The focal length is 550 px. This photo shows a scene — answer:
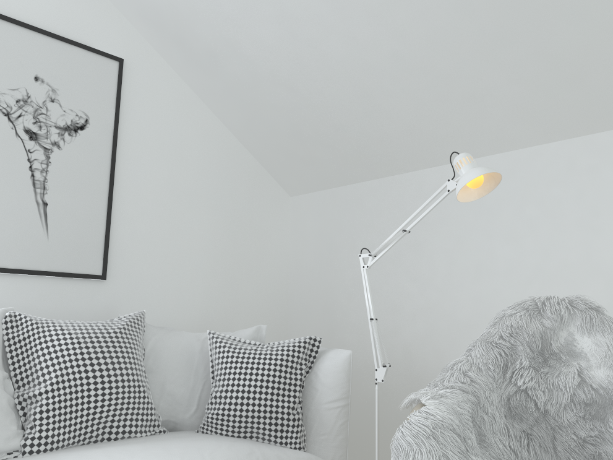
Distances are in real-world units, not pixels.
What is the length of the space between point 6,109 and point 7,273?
0.68 m

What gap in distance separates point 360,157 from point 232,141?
0.76 metres

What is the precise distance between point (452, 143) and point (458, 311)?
76 centimetres

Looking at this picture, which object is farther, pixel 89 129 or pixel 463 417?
pixel 89 129

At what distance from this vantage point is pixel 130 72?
2696mm

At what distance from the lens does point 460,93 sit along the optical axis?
7.45ft

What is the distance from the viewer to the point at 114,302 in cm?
252

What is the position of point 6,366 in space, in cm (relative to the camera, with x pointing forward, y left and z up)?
(181, 99, -45)

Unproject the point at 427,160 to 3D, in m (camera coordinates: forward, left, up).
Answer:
(2.66, -0.58, 0.34)

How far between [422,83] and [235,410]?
1503mm

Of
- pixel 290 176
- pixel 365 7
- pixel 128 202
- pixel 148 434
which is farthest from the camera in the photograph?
pixel 290 176

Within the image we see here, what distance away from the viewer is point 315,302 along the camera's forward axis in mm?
3125

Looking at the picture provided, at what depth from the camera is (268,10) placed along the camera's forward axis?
2.32 meters

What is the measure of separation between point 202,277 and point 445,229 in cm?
126

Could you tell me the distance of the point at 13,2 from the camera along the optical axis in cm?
233

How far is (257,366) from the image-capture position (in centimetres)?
203

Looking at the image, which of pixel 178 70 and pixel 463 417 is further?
pixel 178 70

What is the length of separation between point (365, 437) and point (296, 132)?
1597 millimetres

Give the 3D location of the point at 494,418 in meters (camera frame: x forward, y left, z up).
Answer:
(1.50, -0.51, -0.52)

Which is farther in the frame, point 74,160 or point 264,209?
point 264,209

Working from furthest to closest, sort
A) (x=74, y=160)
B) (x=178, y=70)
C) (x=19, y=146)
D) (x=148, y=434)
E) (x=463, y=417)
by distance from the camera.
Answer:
(x=178, y=70) > (x=74, y=160) > (x=19, y=146) > (x=148, y=434) > (x=463, y=417)

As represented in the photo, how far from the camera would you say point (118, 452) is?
1660mm

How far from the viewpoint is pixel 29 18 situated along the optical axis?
2374 millimetres
